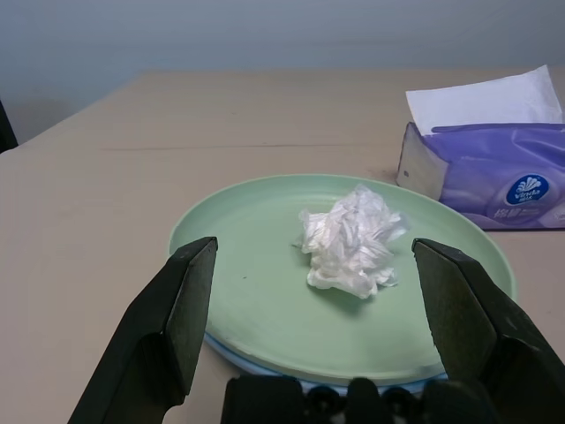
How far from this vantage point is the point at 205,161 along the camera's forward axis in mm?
388

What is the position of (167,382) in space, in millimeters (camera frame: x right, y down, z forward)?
(-27, 39, 79)

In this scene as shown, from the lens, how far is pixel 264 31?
0.941 metres

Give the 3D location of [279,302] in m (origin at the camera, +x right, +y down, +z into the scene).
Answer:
(-0.002, 0.048, 0.184)

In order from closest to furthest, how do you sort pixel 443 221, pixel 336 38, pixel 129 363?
pixel 129 363 → pixel 443 221 → pixel 336 38

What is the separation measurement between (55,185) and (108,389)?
13.47 inches

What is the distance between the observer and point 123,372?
6.5cm

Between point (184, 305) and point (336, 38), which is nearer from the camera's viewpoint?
point (184, 305)

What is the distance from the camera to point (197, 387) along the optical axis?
0.152 metres

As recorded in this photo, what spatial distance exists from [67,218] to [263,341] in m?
0.215

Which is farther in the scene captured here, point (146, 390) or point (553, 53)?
point (553, 53)

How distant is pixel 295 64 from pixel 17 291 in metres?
0.924

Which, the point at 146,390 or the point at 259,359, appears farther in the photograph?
the point at 259,359

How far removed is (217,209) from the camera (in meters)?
0.239

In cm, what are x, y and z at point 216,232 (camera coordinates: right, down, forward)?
(-4.3, 1.3, 22.7)

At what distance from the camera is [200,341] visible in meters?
0.098

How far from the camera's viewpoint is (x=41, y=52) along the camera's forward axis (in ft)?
3.337

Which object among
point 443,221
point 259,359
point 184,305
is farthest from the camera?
point 443,221

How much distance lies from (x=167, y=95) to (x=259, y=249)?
0.584 metres

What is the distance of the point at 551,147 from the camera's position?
249 millimetres

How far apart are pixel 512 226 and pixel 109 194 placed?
13.27 inches

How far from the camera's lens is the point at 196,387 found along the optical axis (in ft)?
0.500
